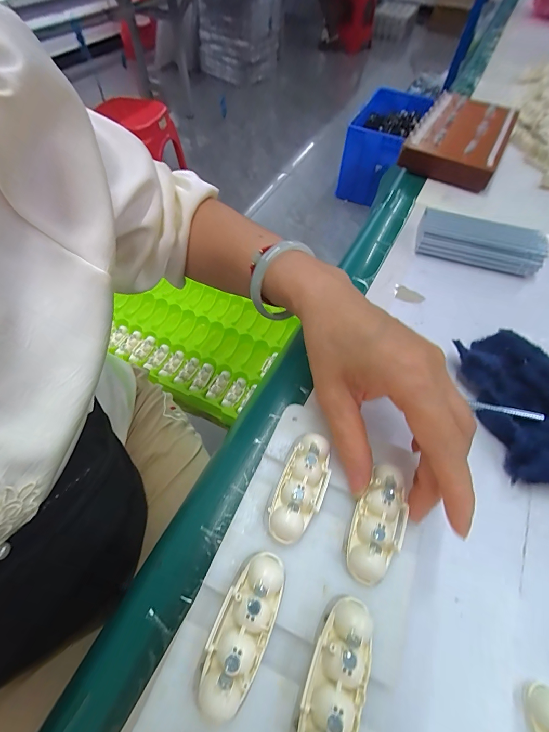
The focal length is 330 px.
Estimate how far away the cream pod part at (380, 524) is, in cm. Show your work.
Edge pixels: (393, 465), (363, 584)
Physical size ≈ 6.6 cm
Size in pixels = √((393 - 363)² + (584 - 465)²) = 123 px
Distance = focal length × physical size / size in pixels = 330 × 6.6 / 123 = 17.7 cm
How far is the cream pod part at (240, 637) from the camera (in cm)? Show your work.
Edge pixels: (273, 554), (207, 719)
Physical size ≈ 8.2 cm
Size in pixels = √((273 - 207)² + (719 - 554)²) = 178 px
Distance = focal length × physical size / size in pixels = 330 × 8.2 / 178 = 15.2 cm
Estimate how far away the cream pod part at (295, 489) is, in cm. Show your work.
Edge pixels: (322, 436), (280, 543)
Physical size ≈ 6.5 cm
Size in pixels = √((322 - 280)² + (543 - 436)²) = 115 px
Distance = focal length × physical size / size in pixels = 330 × 6.5 / 115 = 18.7 cm
